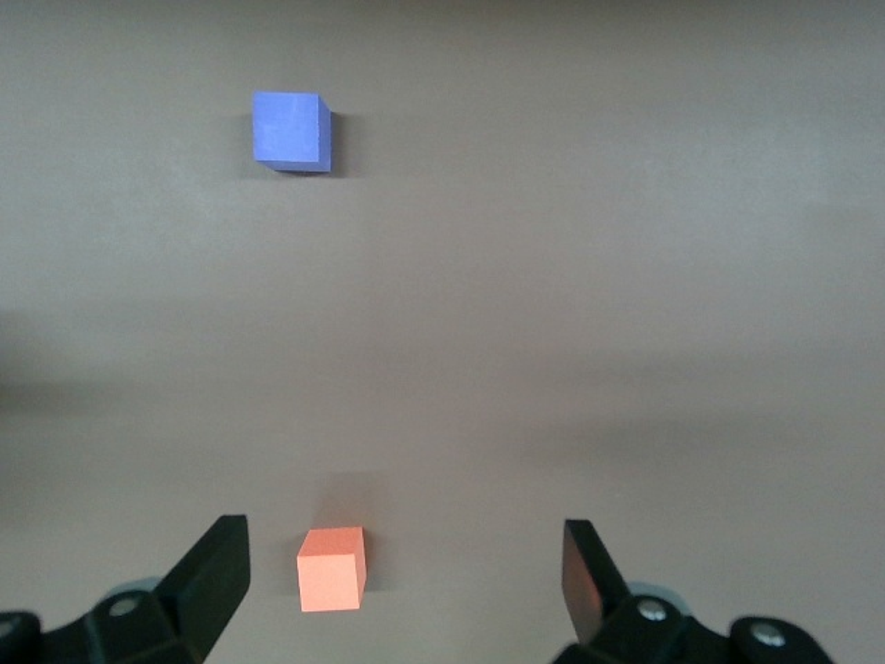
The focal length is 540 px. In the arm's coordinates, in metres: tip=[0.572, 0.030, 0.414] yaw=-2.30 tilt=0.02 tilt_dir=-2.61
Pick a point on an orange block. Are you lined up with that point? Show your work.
Orange block: pixel (333, 552)
Where the gripper would land: (424, 342)
Gap right in the image ≈ -0.098 m
Gap up in the image ≈ -0.215 m
Image right, in the arm's axes = (cos(yaw), sin(yaw)) = (cos(-2.30), sin(-2.30)) = (-0.666, -0.746)
Image up, in the arm's axes = (-sin(yaw), cos(yaw)) = (0.746, -0.666)
Move = gap right × image right + gap up × image up = -0.098 × (-0.666, -0.746) + (-0.215) × (0.746, -0.666) = (-0.095, 0.216) m
New position = tip + move = (0.572, 0.030) + (-0.095, 0.216) = (0.477, 0.246) m
Distance to move = √((-0.095)² + 0.216²) = 0.236 m
Lined up (within 0.02 m)? 0.236 ≥ 0.02, so no
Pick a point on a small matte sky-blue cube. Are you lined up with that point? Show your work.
Small matte sky-blue cube: pixel (291, 121)
Where the gripper would land: (424, 342)
Gap right in the image ≈ -0.116 m
Gap up in the image ≈ 0.213 m
Image right, in the arm's axes = (cos(yaw), sin(yaw)) = (cos(-2.30), sin(-2.30)) = (-0.666, -0.746)
Image up, in the arm's axes = (-sin(yaw), cos(yaw)) = (0.746, -0.666)
Move = gap right × image right + gap up × image up = -0.116 × (-0.666, -0.746) + 0.213 × (0.746, -0.666) = (0.236, -0.055) m
New position = tip + move = (0.572, 0.030) + (0.236, -0.055) = (0.808, -0.025) m
Distance to move = √(0.236² + (-0.055)²) = 0.242 m
Lined up (within 0.02 m)? 0.242 ≥ 0.02, so no
